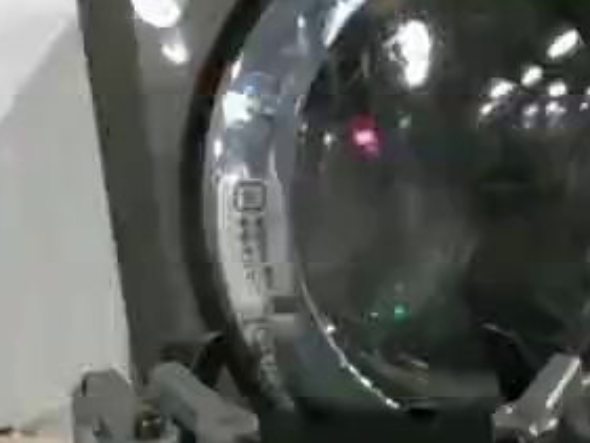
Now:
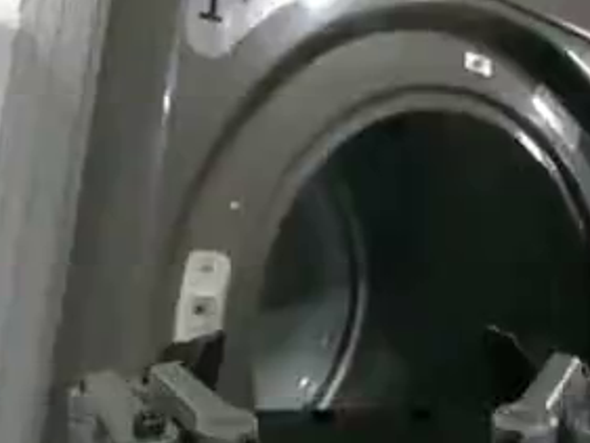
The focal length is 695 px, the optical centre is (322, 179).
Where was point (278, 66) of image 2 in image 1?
[235, 6]
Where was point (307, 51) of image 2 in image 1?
out of view
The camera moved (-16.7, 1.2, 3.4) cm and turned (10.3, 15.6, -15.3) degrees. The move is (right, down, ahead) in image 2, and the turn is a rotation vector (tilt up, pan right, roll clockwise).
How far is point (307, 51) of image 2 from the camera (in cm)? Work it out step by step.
Same point in image 1: out of view, so can't triangulate
Depth by eye: about 53.1 cm
